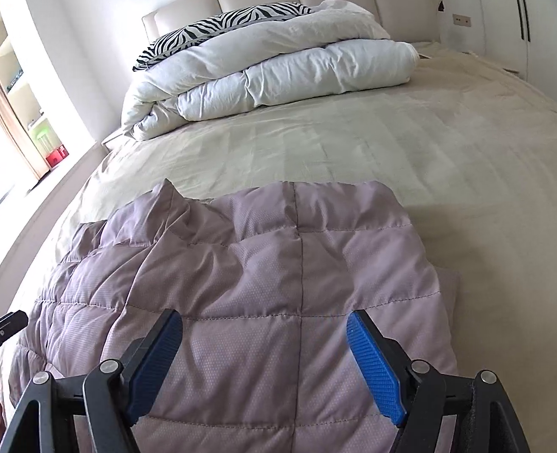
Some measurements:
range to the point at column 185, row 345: 14.2 centimetres
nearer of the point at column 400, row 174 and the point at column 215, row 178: the point at column 400, row 174
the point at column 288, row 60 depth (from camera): 60.6 centimetres
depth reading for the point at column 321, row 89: 63.4 centimetres
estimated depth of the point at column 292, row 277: 17.6 centimetres
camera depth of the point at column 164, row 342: 8.4 centimetres
